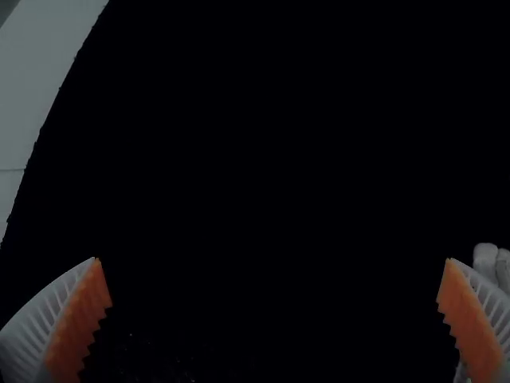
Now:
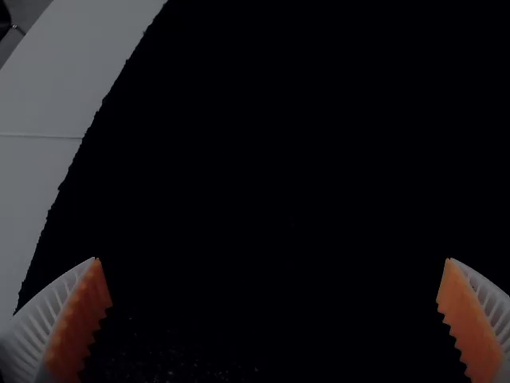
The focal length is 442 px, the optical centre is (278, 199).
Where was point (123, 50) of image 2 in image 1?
[58, 77]
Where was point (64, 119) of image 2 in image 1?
[9, 151]
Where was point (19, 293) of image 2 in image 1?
out of view
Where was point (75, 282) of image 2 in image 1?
on the gripper
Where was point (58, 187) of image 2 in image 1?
[7, 219]
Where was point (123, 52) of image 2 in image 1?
[58, 79]
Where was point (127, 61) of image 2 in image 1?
[60, 88]
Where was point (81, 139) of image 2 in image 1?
[25, 169]
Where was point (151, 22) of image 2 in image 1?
[82, 46]
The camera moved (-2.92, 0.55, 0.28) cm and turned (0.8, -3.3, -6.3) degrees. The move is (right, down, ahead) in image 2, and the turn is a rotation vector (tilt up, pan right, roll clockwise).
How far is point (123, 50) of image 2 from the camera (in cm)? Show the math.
Same point in image 1: (58, 77)
Lens distortion: too large to triangulate
Depth by eye ≈ 34.0 cm
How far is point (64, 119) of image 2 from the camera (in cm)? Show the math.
Same point in image 1: (9, 151)
Lens distortion: too large to triangulate
Depth by eye ≈ 30.5 cm
